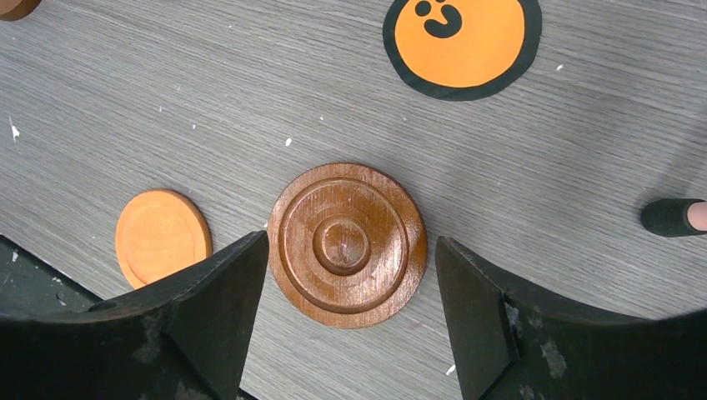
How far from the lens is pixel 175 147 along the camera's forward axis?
279 millimetres

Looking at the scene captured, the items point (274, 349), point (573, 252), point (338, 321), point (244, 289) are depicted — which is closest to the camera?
point (244, 289)

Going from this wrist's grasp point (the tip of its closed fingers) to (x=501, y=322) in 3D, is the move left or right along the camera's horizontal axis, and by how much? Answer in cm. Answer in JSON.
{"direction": "right", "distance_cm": 3.6}

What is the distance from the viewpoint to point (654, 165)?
0.631ft

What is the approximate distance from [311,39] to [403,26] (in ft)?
0.207

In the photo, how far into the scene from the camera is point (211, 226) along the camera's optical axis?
0.274m

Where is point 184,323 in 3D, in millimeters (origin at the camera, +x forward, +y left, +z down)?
(80, 38, 27)

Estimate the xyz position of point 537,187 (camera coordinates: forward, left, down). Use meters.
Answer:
(0.209, -0.106, -0.008)

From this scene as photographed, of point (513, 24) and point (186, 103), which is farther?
point (186, 103)

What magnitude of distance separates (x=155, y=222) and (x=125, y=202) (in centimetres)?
4.1

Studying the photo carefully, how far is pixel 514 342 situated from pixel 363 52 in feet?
0.672

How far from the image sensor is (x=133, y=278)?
0.291m

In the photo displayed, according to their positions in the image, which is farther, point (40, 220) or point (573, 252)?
point (40, 220)

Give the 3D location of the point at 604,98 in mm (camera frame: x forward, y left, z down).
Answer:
(197, -138, -57)

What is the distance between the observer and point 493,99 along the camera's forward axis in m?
0.213

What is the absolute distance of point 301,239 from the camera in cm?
24.3

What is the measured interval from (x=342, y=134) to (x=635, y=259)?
0.186 m

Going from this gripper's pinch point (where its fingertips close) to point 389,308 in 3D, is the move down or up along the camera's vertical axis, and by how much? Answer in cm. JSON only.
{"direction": "down", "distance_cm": 5.1}

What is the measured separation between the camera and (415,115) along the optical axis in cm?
22.7

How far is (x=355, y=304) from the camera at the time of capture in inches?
9.23

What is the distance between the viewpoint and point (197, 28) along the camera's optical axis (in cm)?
26.8

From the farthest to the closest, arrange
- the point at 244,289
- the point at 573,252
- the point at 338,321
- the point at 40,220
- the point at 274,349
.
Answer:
the point at 40,220, the point at 274,349, the point at 338,321, the point at 573,252, the point at 244,289

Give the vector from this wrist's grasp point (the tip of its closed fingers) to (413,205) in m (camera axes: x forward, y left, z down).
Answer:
(0.072, -0.039, -0.015)

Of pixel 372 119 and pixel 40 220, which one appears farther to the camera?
pixel 40 220

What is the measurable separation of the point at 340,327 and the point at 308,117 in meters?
0.142

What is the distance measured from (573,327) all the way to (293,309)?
0.226 meters

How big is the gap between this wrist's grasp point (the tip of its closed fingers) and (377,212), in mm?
80
